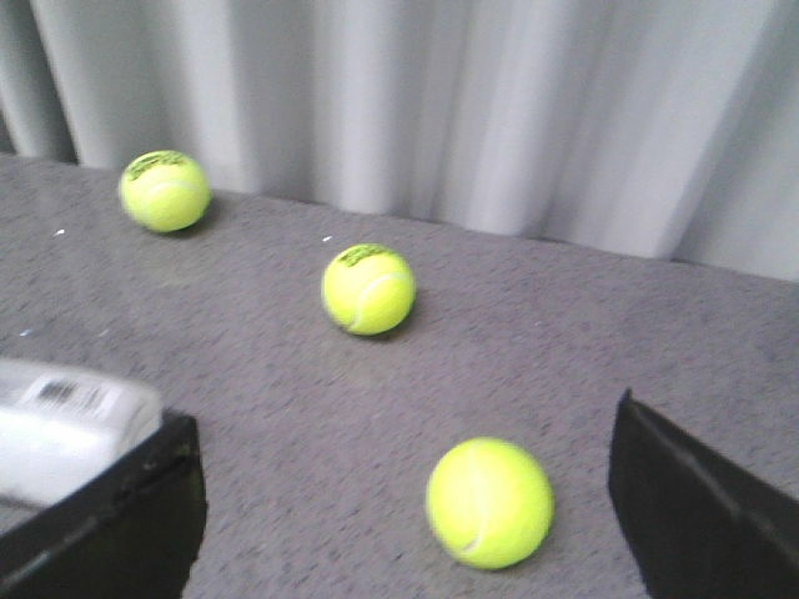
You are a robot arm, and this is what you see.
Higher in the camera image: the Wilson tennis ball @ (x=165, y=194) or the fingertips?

the Wilson tennis ball @ (x=165, y=194)

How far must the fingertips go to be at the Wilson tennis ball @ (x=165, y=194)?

~43.8 cm

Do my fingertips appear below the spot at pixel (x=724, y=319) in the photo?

yes

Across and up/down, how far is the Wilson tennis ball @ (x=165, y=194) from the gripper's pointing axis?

left 19.1 cm, down 3.5 cm

